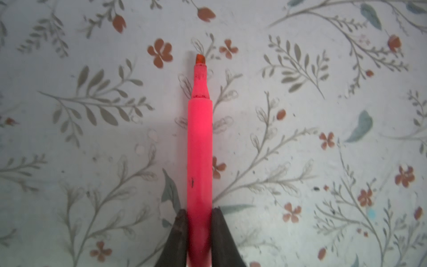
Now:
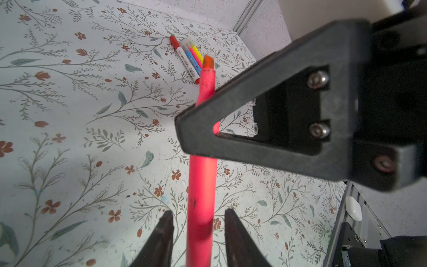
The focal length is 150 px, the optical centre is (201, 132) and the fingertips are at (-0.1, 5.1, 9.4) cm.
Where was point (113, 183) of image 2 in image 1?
[298, 157]
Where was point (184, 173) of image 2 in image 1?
[421, 179]
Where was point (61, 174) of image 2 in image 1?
[229, 119]
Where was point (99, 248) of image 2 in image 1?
[266, 252]
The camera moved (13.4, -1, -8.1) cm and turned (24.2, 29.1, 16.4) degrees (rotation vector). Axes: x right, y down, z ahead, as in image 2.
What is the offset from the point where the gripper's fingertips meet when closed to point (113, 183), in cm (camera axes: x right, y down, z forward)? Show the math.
Match in image 1: (298, 157)
Lens distortion: small
Corrected for the turn = (298, 157) rotated by (-24.2, -29.1, -16.4) degrees = (228, 202)
Shift in x = 228 - 113 = 115 px
Pixels from centre = 228 - 201 = 27 px
Depth = (focal length * move right - pixels from centre * move ahead) / shift = (150 * 13.4 - 27 * (-8.1)) / 115 = (2010 - (-218.7)) / 115 = 2228.7 / 115 = 19.4 cm
Right of the camera: about -11.2 cm
Down from the camera: about 6.2 cm
Offset = (right, down, depth) - fingertips = (-11.2, 6.2, 19.4) - (-0.1, 5.1, 9.4) = (-11.1, 1.1, 10.0) cm
Between the fingers? no
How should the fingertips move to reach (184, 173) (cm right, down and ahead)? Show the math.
Match in image 1: (421, 179)
Lens distortion: small
Corrected for the turn = (421, 179) rotated by (-24.2, -29.1, -16.4) degrees = (297, 183)
Shift in x = 297 - 184 = 113 px
Pixels from centre = 297 - 201 = 96 px
Depth = (focal length * move right - pixels from centre * move ahead) / shift = (150 * 13.4 - 96 * (-8.1)) / 113 = (2010 - (-777.6)) / 113 = 2787.6 / 113 = 24.7 cm
Right of the camera: about -2.7 cm
Down from the camera: about 6.5 cm
Offset = (right, down, depth) - fingertips = (-2.7, 6.5, 24.7) - (-0.1, 5.1, 9.4) = (-2.6, 1.4, 15.3) cm
Between the fingers? no
